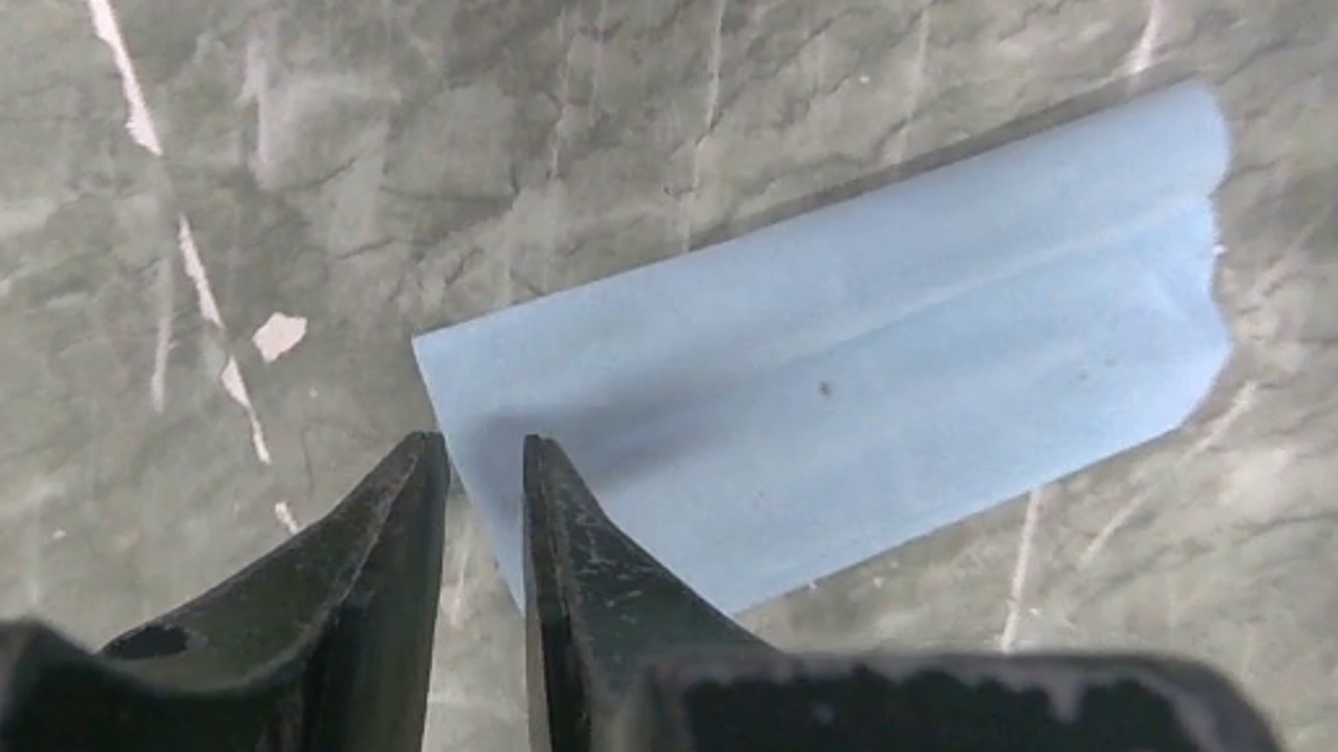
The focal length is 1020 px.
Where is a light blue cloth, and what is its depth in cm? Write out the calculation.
Position in the image: (800, 394)
Opposite edges: (477, 506), (1211, 264)
Apparent size = sqrt((1211 - 477)^2 + (506 - 264)^2) = 773 px
True size: about 13.9 cm
Distance from the camera = focal length * true size / apparent size = 1020 * 13.9 / 773 = 18.3 cm
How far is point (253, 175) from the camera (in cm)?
15.9
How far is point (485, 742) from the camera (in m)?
0.19
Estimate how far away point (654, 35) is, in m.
0.16
